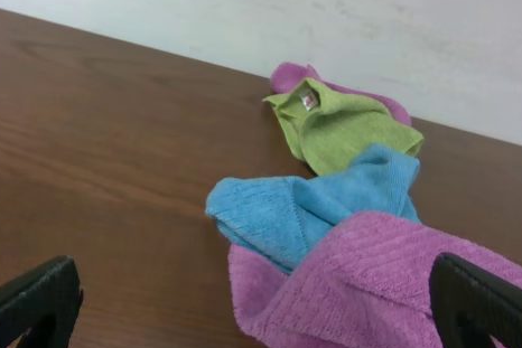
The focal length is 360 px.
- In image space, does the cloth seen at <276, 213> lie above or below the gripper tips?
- above
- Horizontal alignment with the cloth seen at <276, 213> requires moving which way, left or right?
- right
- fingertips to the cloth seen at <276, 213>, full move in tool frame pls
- 0.8 inches to the right, 3.6 inches down, 6.6 inches forward
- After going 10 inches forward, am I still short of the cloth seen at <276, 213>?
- no
